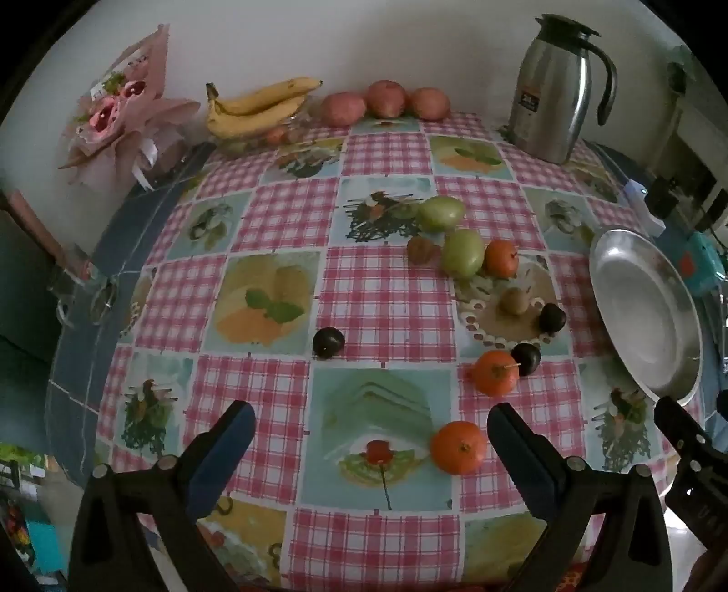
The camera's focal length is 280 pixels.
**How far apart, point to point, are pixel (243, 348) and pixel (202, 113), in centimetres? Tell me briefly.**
Going straight from pixel (243, 348) to pixel (202, 113) covers 58.5 centimetres.

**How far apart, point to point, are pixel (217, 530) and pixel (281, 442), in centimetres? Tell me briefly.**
Going straight from pixel (217, 530) to pixel (281, 442) covers 11.0 centimetres.

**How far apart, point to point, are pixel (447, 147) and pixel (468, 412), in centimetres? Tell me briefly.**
Going straight from pixel (447, 147) to pixel (468, 412) covers 37.4 centimetres.

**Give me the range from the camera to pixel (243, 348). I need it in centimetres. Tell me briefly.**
Pixel (243, 348) has a depth from the camera of 24.8 centimetres.

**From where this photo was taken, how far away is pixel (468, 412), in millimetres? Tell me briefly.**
From the lens, pixel (468, 412) is about 206 millimetres away.

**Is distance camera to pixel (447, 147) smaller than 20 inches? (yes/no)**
Yes.

